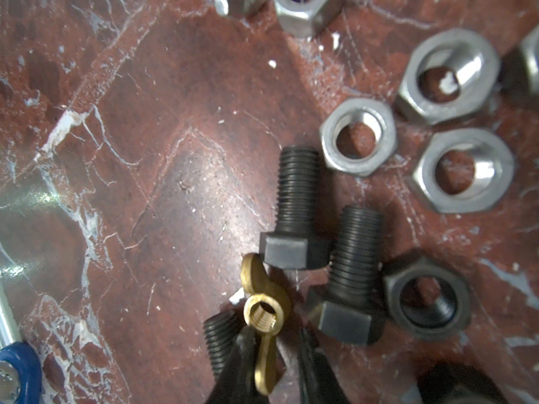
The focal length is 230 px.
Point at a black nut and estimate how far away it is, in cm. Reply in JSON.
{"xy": [435, 321], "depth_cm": 7.5}
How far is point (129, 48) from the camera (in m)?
0.119
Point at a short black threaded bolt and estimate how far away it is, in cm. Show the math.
Position in the image: (355, 256)
Edge pixels: (333, 251), (378, 259)
Apparent size = sqrt((378 - 333)**2 + (259 - 251)**2) = 46 px
Real size ~ 1.4 cm
Depth = focal length * real size / apparent size = 230 * 1.4 / 46 = 7.0 cm
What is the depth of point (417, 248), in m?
0.083
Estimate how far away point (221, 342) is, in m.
0.097
